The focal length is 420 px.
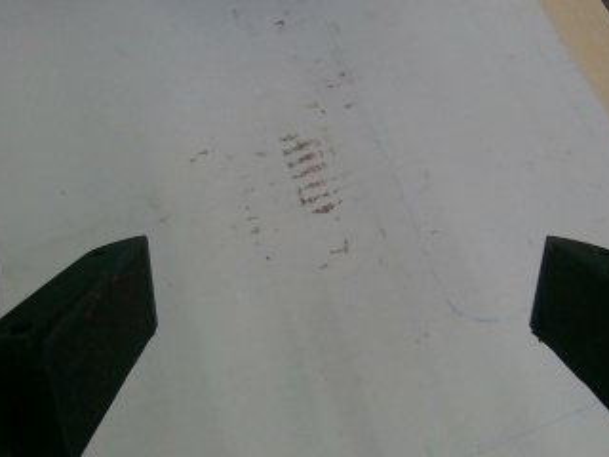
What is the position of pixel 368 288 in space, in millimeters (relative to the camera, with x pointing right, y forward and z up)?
(46, 299, -43)

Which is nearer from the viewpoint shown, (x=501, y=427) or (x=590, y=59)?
(x=501, y=427)

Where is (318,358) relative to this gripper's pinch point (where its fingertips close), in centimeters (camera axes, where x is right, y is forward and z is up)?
(0.1, 17.0, -8.3)

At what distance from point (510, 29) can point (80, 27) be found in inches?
15.26

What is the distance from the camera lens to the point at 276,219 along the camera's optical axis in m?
0.31

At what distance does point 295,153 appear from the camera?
1.081ft

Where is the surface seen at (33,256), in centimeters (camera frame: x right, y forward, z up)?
(-19.4, 29.4, -2.0)

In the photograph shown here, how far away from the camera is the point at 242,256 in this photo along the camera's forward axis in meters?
0.30

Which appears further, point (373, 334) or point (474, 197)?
point (474, 197)

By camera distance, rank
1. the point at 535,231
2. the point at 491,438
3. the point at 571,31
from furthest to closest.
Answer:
the point at 571,31 → the point at 535,231 → the point at 491,438

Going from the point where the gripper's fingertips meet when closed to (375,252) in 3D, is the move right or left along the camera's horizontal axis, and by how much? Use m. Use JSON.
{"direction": "right", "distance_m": 0.044}

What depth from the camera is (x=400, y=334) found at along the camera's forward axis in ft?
0.95

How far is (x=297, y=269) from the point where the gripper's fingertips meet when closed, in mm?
190

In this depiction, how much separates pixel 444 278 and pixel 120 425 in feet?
0.79

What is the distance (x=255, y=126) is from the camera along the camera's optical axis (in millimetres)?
335

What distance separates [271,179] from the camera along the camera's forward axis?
0.32 m

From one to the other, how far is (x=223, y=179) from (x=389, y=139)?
137mm

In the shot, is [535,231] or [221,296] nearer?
[221,296]

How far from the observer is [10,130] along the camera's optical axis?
12.74 inches

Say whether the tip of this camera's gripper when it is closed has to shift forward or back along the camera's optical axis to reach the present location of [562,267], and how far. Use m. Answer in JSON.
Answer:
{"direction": "back", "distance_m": 0.026}

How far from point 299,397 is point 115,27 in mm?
341

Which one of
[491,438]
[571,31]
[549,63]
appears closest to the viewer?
[491,438]

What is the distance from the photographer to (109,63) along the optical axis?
1.138 feet

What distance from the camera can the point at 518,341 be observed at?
293mm

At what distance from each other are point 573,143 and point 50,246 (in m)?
0.42

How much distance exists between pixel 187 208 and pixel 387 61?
0.21m

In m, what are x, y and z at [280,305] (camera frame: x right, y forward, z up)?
(-0.017, 0.292, -0.054)
